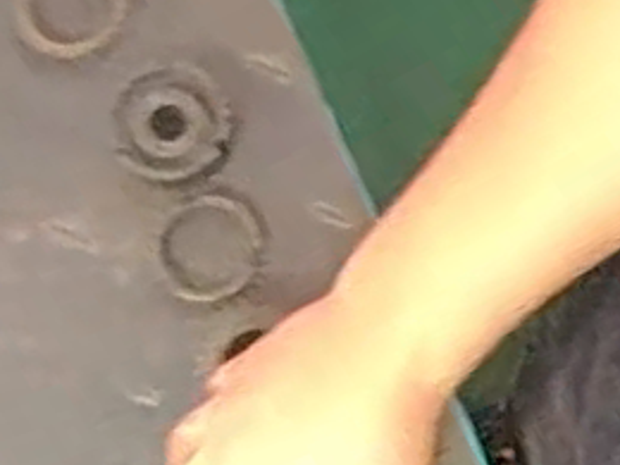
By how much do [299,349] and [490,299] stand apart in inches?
3.27

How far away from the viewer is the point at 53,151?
26.51 inches

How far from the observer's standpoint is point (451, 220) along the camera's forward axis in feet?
1.519

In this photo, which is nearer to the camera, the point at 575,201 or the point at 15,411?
the point at 575,201

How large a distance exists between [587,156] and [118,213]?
296 mm

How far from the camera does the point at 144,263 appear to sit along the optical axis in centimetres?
66.0

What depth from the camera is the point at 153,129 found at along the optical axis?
2.159 ft

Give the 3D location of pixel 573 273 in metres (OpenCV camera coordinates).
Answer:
(0.086, 0.013, 0.450)

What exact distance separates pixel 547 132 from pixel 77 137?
30.2 cm

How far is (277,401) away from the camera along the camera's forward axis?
50.3 cm

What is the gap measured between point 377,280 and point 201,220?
0.624 feet

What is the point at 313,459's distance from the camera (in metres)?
0.499

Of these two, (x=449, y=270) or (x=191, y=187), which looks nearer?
(x=449, y=270)

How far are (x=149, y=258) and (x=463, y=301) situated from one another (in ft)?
0.754

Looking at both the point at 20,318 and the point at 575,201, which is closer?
the point at 575,201

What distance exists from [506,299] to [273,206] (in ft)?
0.728

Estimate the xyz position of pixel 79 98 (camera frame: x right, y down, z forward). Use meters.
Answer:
(-0.108, -0.063, 0.673)

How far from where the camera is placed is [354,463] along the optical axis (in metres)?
0.498

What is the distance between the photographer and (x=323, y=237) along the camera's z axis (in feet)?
2.179

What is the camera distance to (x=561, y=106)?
425mm

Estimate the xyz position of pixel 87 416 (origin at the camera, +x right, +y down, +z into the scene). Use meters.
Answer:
(-0.102, 0.085, 0.655)
